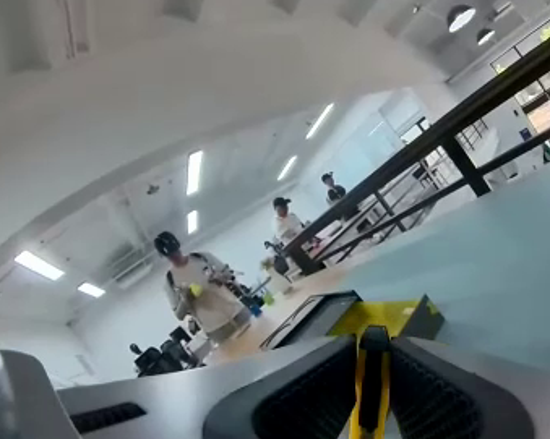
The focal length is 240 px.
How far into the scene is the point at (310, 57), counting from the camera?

It's 2842 mm away.

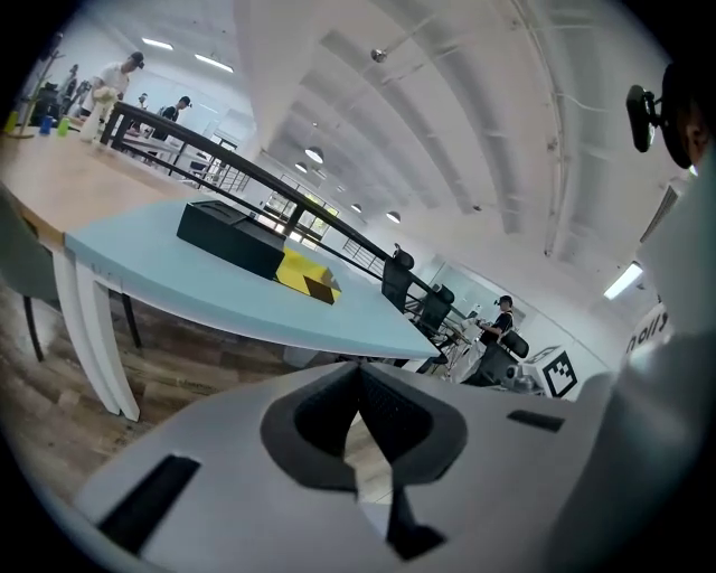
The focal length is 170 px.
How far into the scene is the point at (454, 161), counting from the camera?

It's 2949 mm away.

